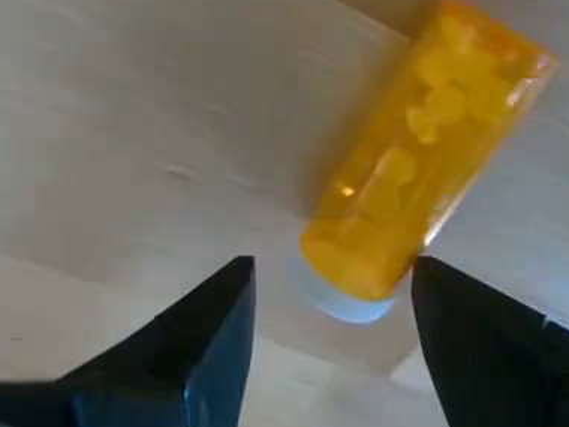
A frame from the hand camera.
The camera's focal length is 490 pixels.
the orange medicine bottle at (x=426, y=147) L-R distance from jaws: Right 0.6 in
